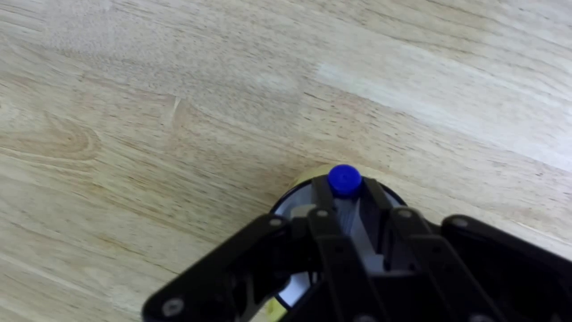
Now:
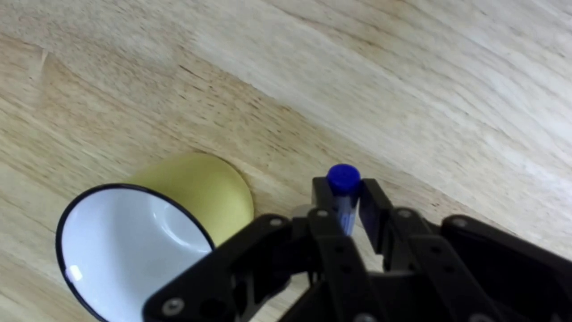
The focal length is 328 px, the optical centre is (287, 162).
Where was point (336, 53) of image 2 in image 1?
[438, 63]
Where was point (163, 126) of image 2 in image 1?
[290, 147]
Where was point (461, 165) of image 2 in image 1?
[554, 136]
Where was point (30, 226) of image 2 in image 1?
[150, 271]
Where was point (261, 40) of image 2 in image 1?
[374, 61]
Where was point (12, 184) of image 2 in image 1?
[134, 230]
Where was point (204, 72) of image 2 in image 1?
[326, 95]
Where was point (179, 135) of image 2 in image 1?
[305, 153]
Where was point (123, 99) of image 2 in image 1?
[251, 130]
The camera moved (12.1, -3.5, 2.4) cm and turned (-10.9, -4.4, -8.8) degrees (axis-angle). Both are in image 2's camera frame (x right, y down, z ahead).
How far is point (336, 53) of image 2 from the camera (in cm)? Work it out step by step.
Match in image 1: (438, 63)
Lens distortion: small
Corrected for the turn = (438, 63) rotated by (10.9, 4.4, 8.8) degrees = (503, 14)
Parallax in x = 503 - 336 = 167 px
Pixels from centre = 503 - 287 = 216 px
Depth = (focal length × move right - pixels from centre × move ahead) / parallax = (328 × 12.1 - 216 × 2.4) / 167 = (3968.8 - 518.4) / 167 = 3450.4 / 167 = 20.7 cm
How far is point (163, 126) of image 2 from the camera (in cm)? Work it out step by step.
Match in image 1: (290, 147)
Lens distortion: small
Corrected for the turn = (290, 147) rotated by (10.9, 4.4, 8.8) degrees = (323, 86)
Parallax in x = 323 - 163 = 160 px
Pixels from centre = 323 - 287 = 36 px
Depth = (focal length × move right - pixels from centre × move ahead) / parallax = (328 × 12.1 - 36 × 2.4) / 160 = (3968.8 - 86.4) / 160 = 3882.4 / 160 = 24.3 cm
